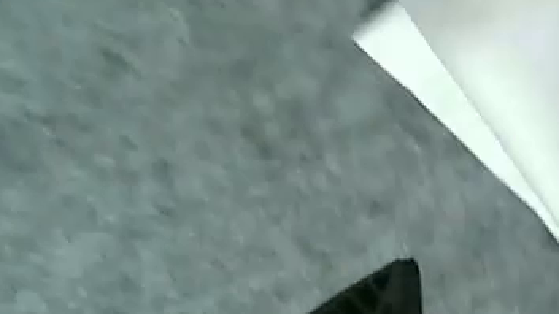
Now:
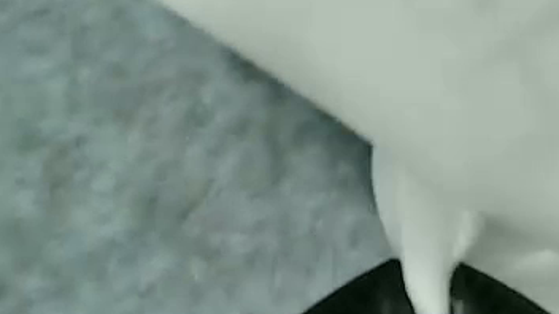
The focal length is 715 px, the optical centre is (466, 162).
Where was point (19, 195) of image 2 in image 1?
[304, 84]
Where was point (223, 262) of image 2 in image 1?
[427, 146]
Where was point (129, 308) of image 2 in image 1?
[355, 175]
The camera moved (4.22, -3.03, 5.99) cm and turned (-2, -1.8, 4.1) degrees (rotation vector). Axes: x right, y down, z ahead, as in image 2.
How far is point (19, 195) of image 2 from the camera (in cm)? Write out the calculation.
Match in image 1: (304, 84)
Lens distortion: small
With the camera's turn undone = (304, 84) rotated by (2, 1.8, -4.1) degrees = (321, 70)
Parallax in x = 321 - 19 = 302 px
Pixels from centre = 321 - 466 = -145 px
Depth = (focal length * move right - pixels from centre * move ahead) / parallax = (715 * 4.22 - (-145) * 5.99) / 302 = (3017.3 - (-868.55)) / 302 = 3885.85 / 302 = 12.9 cm
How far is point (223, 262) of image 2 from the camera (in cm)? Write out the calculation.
Match in image 1: (427, 146)
Lens distortion: small
With the camera's turn undone = (427, 146) rotated by (2, 1.8, -4.1) degrees = (448, 123)
Parallax in x = 448 - 223 = 225 px
Pixels from centre = 448 - 466 = -18 px
Depth = (focal length * move right - pixels from centre * move ahead) / parallax = (715 * 4.22 - (-18) * 5.99) / 225 = (3017.3 - (-107.82)) / 225 = 3125.12 / 225 = 13.9 cm
